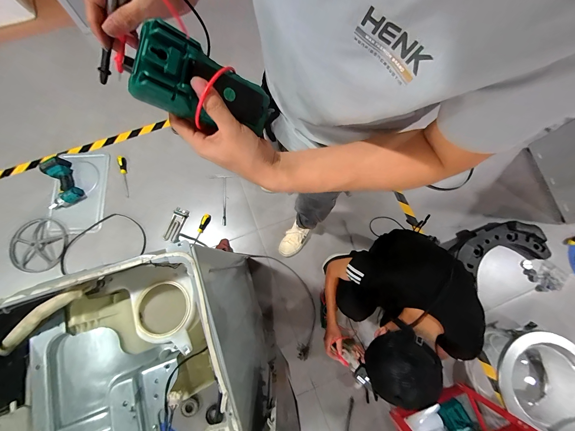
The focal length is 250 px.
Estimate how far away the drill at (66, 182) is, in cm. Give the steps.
Opposite edges: (53, 157), (69, 206)
Physical size ≈ 27.2 cm
Size in the image = sqrt((69 - 53)^2 + (206 - 157)^2) = 52 px
Distance from the camera = focal length * physical size / size in the image = 250 * 27.2 / 52 = 130.8 cm
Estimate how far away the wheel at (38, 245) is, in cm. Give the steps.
Opposite edges: (9, 241), (69, 241)
Physical size ≈ 31.5 cm
Size in the image = 69 - 9 = 60 px
Distance from the camera = focal length * physical size / size in the image = 250 * 31.5 / 60 = 131.2 cm
